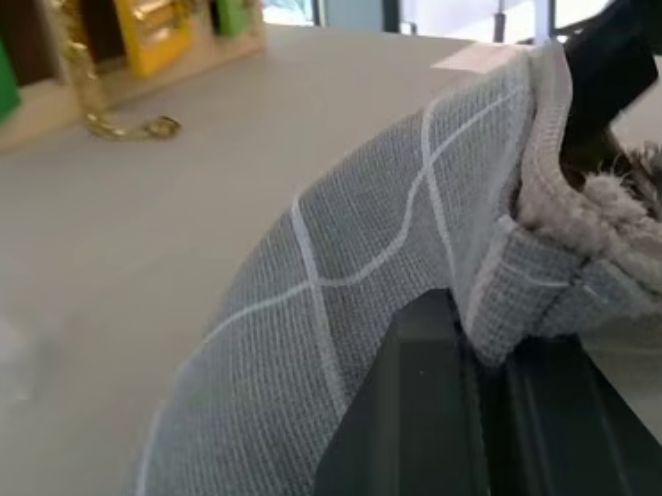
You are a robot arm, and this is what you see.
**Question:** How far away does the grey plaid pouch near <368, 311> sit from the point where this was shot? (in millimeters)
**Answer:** 107 mm.

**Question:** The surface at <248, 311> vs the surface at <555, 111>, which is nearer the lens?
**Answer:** The surface at <555, 111>.

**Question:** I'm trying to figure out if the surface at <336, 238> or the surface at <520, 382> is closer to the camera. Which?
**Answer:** The surface at <520, 382>.

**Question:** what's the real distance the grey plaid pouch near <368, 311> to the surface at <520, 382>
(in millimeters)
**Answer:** 42 mm.

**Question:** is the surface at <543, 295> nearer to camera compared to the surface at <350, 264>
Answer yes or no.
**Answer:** Yes.

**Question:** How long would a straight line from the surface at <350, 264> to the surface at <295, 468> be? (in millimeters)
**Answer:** 36 mm.

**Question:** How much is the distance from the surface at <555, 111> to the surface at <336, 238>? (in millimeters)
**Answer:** 46 mm.

